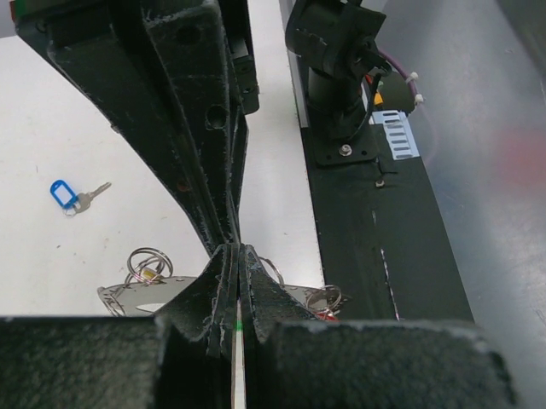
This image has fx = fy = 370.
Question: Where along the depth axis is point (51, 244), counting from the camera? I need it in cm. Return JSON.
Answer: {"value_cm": 41}

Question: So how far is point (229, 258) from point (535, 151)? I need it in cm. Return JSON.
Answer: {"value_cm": 45}

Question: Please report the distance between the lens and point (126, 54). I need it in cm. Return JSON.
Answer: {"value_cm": 11}

